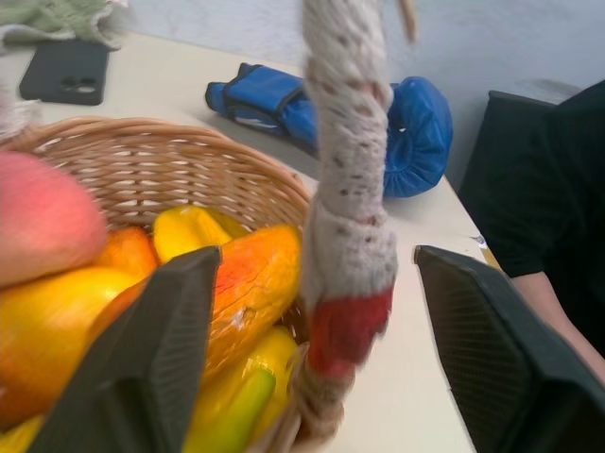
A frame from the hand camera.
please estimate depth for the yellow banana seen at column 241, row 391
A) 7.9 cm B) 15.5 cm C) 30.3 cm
B)
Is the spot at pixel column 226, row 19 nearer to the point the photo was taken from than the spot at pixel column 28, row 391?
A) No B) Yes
A)
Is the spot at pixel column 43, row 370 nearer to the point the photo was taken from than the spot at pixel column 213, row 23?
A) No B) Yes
B)
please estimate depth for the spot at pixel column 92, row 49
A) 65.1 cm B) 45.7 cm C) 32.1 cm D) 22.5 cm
B)
